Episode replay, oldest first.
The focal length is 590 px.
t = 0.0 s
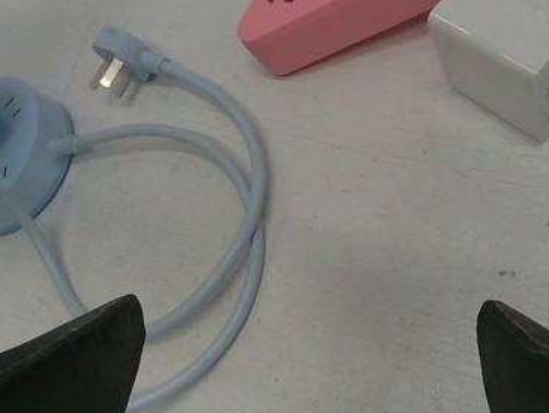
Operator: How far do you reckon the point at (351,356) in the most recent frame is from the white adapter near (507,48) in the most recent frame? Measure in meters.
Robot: 0.144 m
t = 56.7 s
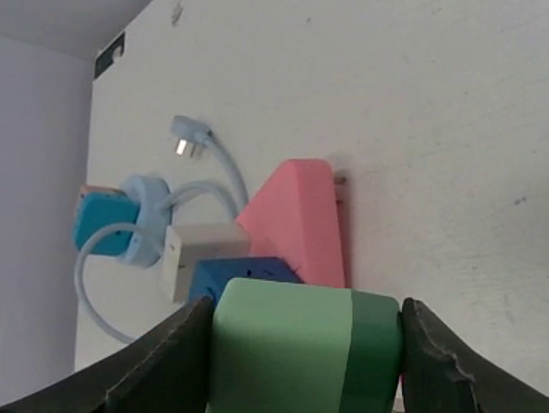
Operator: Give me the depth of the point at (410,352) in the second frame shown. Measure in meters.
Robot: 0.129 m
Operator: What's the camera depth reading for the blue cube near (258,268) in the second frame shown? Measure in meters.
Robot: 0.386 m
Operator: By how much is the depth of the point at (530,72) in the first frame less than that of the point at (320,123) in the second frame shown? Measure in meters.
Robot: 0.249 m
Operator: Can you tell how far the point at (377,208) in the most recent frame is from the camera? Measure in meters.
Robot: 0.396 m
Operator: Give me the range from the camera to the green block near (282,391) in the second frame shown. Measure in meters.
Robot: 0.135 m
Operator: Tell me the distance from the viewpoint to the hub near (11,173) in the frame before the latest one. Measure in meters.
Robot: 0.367 m
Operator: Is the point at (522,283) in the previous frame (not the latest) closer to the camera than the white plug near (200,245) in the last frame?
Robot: Yep
